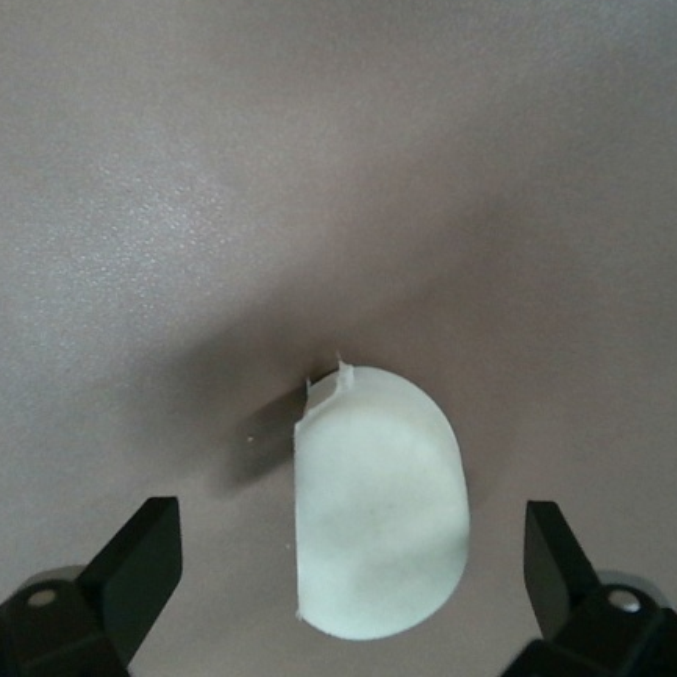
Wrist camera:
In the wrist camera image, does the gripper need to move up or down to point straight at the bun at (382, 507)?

up

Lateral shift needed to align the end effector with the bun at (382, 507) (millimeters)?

right: 9

